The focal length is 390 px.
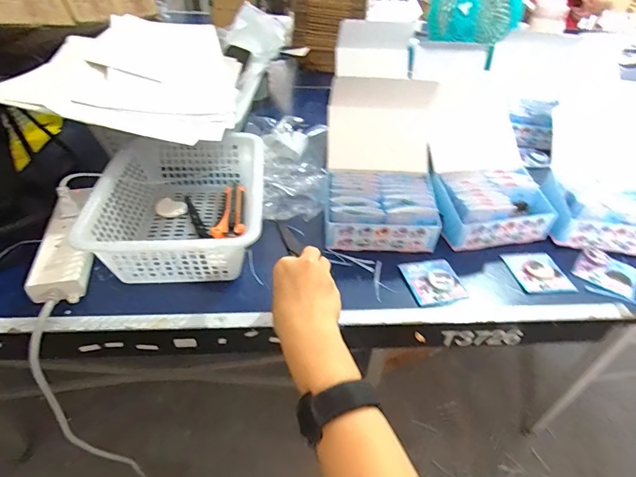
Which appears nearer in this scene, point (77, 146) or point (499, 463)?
point (77, 146)

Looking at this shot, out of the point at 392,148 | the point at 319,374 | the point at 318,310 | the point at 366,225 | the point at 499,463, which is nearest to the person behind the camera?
the point at 319,374

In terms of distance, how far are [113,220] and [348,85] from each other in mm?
349

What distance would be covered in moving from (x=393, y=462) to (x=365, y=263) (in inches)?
11.00

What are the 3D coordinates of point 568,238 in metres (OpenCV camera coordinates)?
(0.350, 0.000, 0.544)

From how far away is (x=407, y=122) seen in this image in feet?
1.912

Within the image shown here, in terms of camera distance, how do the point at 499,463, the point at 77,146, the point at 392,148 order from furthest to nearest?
the point at 499,463
the point at 77,146
the point at 392,148

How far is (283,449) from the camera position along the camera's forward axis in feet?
3.473

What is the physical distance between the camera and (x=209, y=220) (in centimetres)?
56.1

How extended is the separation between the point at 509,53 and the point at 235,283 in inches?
28.46

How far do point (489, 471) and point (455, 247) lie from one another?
2.602 feet

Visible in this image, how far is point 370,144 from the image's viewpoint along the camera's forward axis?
604mm

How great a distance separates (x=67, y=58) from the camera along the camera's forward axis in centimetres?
61.3

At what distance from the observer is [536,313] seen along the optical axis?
45.9 cm

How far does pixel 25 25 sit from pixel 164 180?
0.410m

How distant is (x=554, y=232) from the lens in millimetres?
549

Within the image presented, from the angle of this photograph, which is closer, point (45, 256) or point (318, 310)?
point (318, 310)

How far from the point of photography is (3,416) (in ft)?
3.485

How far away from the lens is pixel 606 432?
112.0 cm

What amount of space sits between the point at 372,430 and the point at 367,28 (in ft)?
2.293

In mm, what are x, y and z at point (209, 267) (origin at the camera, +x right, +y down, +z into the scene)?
(-124, 33, 443)

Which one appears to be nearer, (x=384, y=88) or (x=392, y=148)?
(x=384, y=88)

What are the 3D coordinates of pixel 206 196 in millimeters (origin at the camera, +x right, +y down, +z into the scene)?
(-172, -65, 598)
